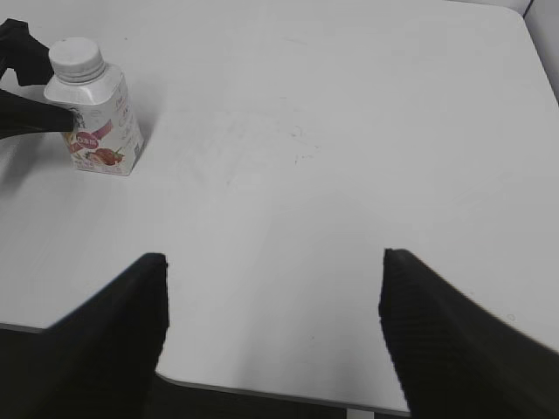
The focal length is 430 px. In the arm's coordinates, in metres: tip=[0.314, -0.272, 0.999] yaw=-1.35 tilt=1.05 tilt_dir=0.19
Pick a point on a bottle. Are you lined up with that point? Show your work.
Bottle: pixel (103, 127)
Going straight down, the gripper lands: below the picture
Error right in the picture ≈ -0.139 m
Error up in the picture ≈ 0.225 m
Picture right, in the arm's axes = (cos(yaw), sin(yaw)) = (cos(-1.35), sin(-1.35)) = (0.219, -0.976)
Picture up, in the arm's axes = (-sin(yaw), cos(yaw)) = (0.976, 0.219)
Move = error right × picture right + error up × picture up = -0.139 × (0.219, -0.976) + 0.225 × (0.976, 0.219) = (0.189, 0.185) m
Goal = tip + move = (0.314, -0.272) + (0.189, 0.185) = (0.503, -0.087) m
Distance to move = √(0.189² + 0.185²) = 0.264 m
Lined up (within 0.02 m)? 0.264 ≥ 0.02, so no
